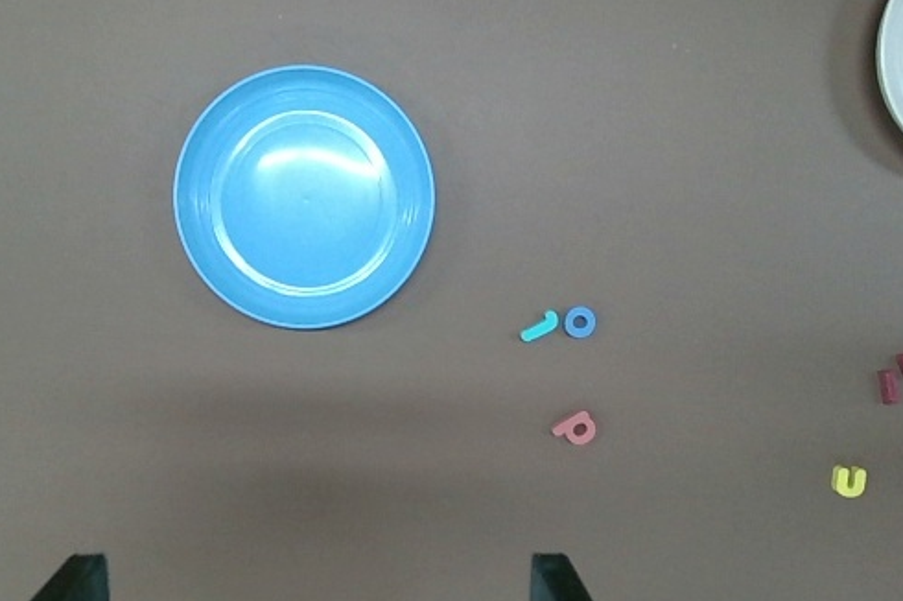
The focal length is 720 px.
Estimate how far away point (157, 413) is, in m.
0.577
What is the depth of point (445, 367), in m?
0.575
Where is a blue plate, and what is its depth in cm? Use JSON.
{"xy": [306, 181], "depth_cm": 55.6}
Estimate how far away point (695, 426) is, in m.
0.580
